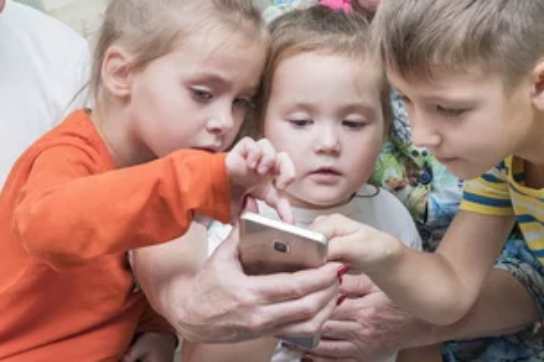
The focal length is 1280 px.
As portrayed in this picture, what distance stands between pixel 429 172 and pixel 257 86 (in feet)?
1.08

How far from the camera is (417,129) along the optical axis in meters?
1.44

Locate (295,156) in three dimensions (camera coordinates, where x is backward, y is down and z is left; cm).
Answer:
(-160, -3, -3)

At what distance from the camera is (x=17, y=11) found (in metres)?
1.86

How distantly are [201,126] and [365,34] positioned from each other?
9.7 inches

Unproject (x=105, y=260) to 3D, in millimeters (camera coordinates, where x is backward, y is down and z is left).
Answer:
(-1550, 97, 202)

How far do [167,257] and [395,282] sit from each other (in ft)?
0.89

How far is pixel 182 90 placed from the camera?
154cm

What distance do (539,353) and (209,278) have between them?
67cm

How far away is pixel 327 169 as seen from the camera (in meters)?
1.60

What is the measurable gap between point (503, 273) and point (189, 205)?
597 millimetres

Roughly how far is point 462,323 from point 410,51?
47 cm

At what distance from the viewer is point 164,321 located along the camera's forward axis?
175 cm

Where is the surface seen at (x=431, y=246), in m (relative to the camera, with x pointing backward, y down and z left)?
(-1.83, 0.09, -0.23)

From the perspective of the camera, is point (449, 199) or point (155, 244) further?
point (449, 199)

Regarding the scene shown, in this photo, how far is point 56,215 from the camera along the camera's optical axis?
135cm

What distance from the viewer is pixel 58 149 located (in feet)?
4.99

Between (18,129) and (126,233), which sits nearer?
(126,233)

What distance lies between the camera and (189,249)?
1517mm

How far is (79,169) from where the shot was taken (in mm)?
1504
